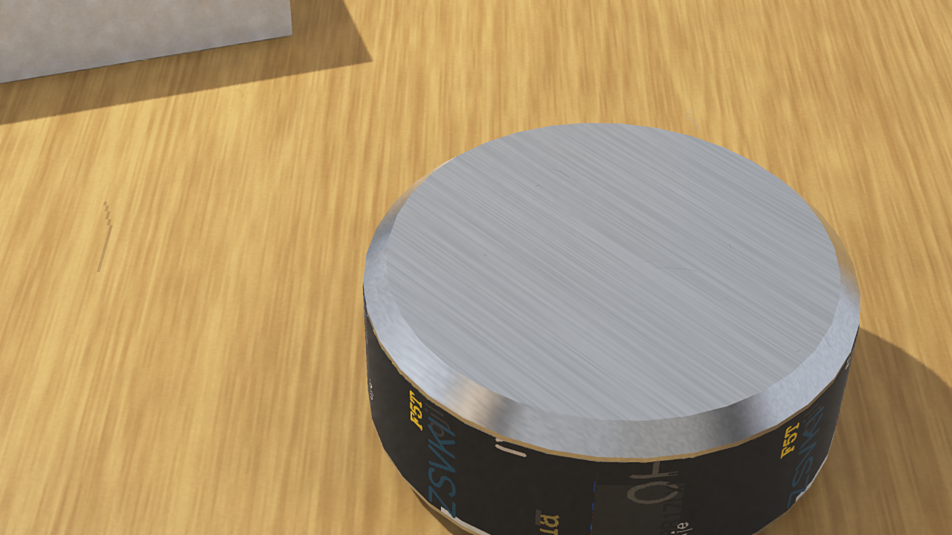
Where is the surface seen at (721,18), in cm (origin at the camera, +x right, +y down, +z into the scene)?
(6.0, -6.2, 39.4)

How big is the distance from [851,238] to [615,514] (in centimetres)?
10.7

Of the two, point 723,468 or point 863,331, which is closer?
point 723,468

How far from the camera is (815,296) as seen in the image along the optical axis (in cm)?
26.5

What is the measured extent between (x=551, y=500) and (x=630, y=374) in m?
0.023

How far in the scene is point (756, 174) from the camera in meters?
0.289

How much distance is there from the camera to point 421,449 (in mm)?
263

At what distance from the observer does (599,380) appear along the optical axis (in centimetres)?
24.9

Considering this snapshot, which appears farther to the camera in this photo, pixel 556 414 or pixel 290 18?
pixel 290 18

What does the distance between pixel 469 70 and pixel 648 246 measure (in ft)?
0.375

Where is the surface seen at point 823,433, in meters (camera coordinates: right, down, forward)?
(0.058, 0.028, 0.266)

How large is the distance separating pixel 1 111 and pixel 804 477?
0.657 feet

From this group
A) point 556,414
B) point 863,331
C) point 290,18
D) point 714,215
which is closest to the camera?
point 556,414

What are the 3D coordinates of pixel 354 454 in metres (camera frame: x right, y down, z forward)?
(-0.022, 0.033, 0.284)

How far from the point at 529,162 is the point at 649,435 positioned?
68mm

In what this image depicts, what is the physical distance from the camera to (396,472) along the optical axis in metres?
0.281

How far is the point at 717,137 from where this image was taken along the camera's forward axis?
1.169 ft

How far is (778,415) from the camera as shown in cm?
24.9

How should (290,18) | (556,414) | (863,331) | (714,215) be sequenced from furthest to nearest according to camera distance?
(290,18), (863,331), (714,215), (556,414)

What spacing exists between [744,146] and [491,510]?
12.9 centimetres

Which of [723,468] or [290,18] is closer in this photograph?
[723,468]

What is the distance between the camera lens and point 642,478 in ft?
0.806

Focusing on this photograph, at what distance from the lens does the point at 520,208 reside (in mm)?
281
